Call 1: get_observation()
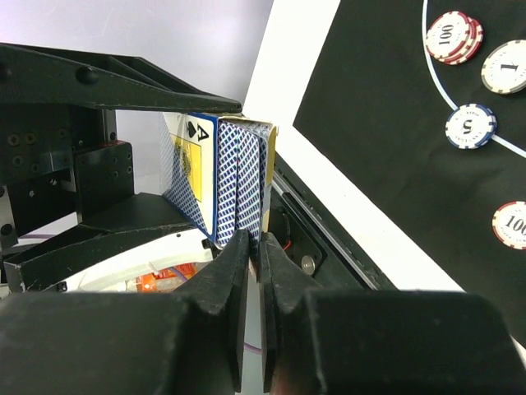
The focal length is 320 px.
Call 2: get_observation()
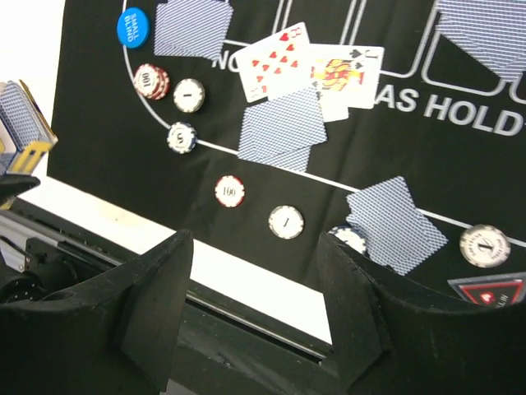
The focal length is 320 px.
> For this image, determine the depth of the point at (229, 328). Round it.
17 inches
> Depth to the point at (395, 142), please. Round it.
13 inches
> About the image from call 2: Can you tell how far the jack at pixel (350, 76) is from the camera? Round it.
14 inches
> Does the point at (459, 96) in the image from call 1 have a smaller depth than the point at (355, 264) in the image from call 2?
no
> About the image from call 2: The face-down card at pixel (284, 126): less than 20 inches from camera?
yes
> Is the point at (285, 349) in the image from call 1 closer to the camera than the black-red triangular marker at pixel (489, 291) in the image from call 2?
yes
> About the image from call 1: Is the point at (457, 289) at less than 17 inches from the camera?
yes
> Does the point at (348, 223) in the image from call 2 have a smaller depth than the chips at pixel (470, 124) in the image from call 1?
no
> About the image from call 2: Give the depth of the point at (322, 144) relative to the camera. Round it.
14 inches
